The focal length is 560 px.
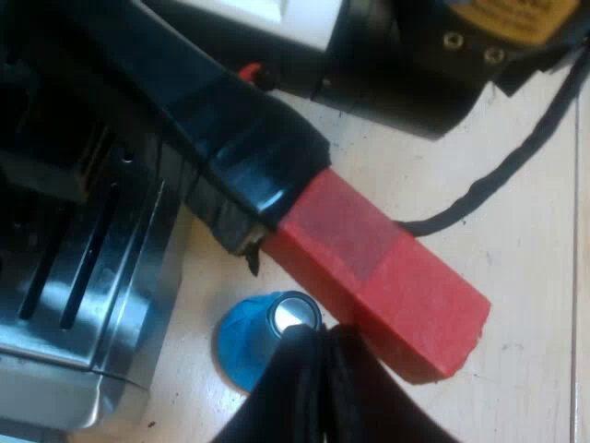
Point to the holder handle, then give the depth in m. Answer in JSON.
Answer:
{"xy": [230, 130], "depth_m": 0.122}

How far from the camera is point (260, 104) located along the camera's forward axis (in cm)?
12.6

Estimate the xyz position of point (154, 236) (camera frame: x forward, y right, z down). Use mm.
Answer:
(248, -65, 0)

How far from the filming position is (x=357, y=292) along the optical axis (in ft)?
0.404

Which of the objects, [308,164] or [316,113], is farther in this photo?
[316,113]

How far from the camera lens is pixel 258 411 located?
8.2cm

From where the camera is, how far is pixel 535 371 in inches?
13.20

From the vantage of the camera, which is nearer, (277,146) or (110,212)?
(277,146)

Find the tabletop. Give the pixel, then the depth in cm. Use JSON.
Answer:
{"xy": [525, 240], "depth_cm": 36.8}

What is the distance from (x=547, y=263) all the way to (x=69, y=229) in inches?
11.34

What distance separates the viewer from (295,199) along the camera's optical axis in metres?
0.124

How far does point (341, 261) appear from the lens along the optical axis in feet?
0.408

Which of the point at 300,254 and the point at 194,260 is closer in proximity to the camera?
the point at 300,254

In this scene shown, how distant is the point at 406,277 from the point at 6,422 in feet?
0.551

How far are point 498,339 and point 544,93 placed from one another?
0.198 metres

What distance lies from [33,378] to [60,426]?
2.1 centimetres

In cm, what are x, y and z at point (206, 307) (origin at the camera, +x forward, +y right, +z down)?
(29.6, -5.1, 3.8)

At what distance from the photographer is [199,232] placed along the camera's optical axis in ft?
1.020

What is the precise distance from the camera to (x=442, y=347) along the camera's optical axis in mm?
123
